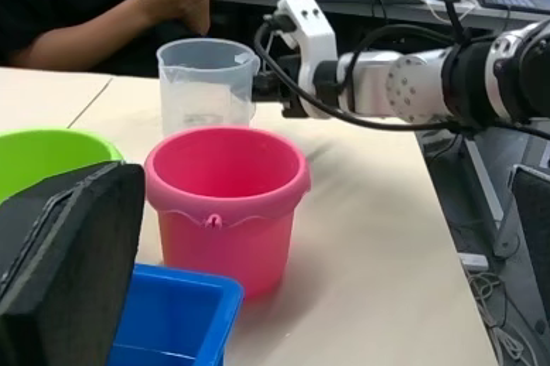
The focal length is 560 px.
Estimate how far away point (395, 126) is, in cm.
51.0
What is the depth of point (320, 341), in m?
0.37
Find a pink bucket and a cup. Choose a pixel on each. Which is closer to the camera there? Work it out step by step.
Pink bucket: at (205, 208), depth ≈ 33.7 cm
Cup: at (205, 72), depth ≈ 48.8 cm
Comparison: 33.7 < 48.8
Answer: pink bucket
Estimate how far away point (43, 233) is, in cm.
6.7
